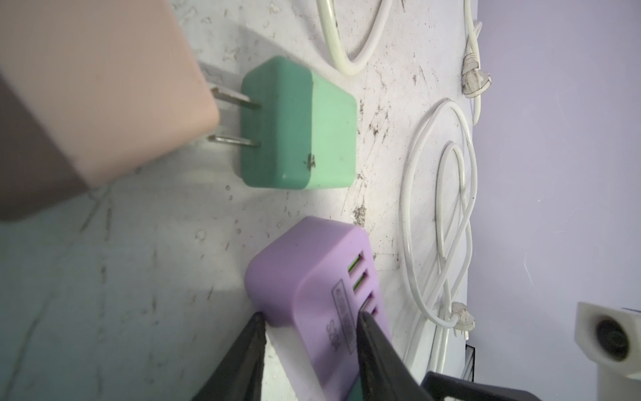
### Tell me the up/down offset of the green plug at pixel x=301, y=120 relative to the end effector's line of sight in the wrist image. Answer in millimetres. Reply in plain English.
Approximately 75 millimeters up.

### Sideways, where's the green plug at pixel x=301, y=120 compared to the fingertips? Answer in millimetres. Reply in plain English.
That's 3 millimeters to the left.

### How far ahead of the fingertips is the green plug at pixel x=301, y=120, measured along the gripper's pointing direction? Answer in millimetres. Reply in plain English.
Still 18 millimeters.

